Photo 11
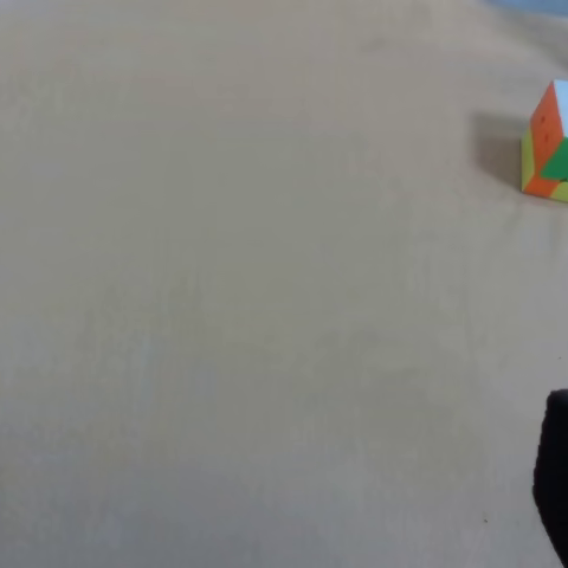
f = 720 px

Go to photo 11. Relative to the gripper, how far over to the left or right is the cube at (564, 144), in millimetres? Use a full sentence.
The side offset from the fingertips to the cube at (564, 144) works out to 211 mm right.
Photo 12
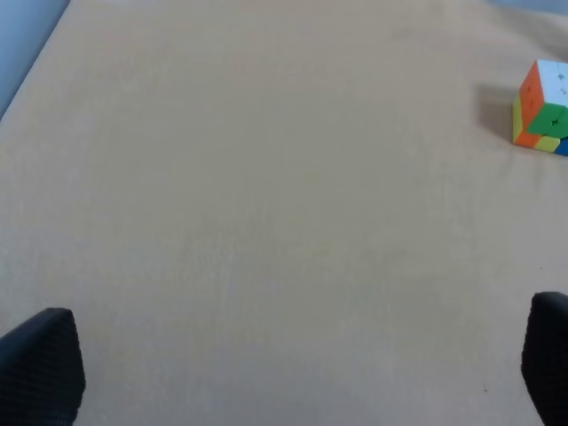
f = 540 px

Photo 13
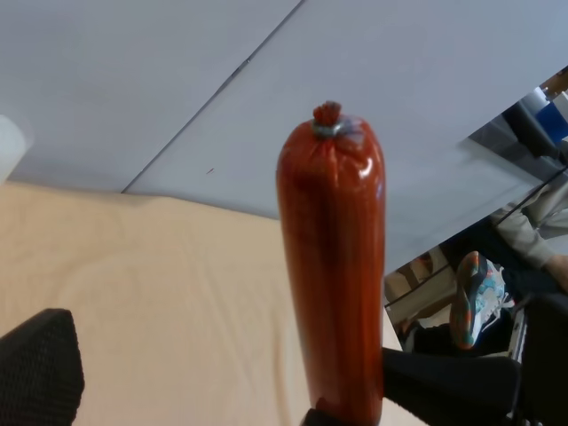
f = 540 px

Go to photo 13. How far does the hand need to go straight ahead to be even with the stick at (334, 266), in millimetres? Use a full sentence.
The axial distance from the jaws to the stick at (334, 266) is 25 mm.
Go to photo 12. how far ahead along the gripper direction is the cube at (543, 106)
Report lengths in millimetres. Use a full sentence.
Along the tool axis, the cube at (543, 106) sits beyond the tool tip by 342 mm.
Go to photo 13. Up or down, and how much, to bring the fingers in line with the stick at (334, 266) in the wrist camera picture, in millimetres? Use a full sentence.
According to the wrist camera, the stick at (334, 266) sits relative to the claw's center line at 5 mm up.
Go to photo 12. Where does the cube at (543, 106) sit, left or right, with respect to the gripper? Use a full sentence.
The cube at (543, 106) lies to the gripper's right.
